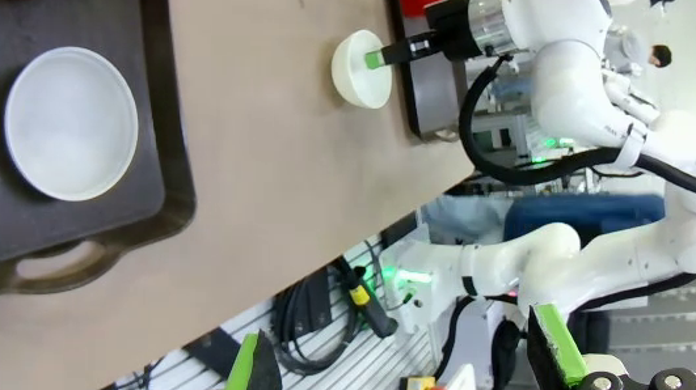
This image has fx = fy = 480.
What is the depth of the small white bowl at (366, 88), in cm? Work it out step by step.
True span ≈ 11.0 cm
Edge pixels: (361, 30), (361, 106)
Span in pixels = 106 - 30 = 76 px
Distance from the camera = focal length * true span / span in pixels = 480 * 11.0 / 76 = 69.5 cm
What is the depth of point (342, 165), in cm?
68.1
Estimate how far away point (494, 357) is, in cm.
244.9
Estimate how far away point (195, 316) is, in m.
0.436
